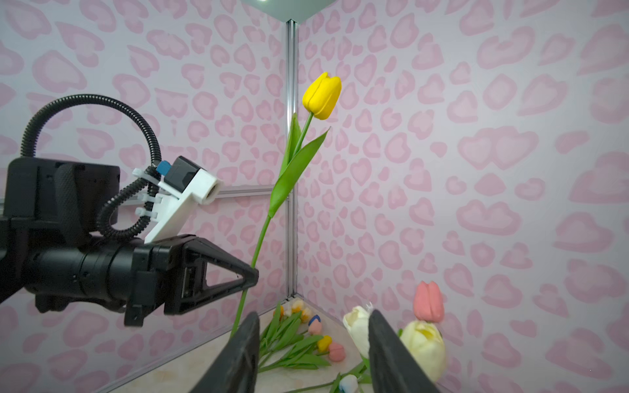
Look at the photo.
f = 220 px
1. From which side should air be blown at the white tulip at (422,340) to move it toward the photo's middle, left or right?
right
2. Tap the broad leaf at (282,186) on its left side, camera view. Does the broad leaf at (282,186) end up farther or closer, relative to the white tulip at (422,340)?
closer
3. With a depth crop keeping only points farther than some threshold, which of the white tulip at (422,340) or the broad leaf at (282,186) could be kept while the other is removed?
the broad leaf
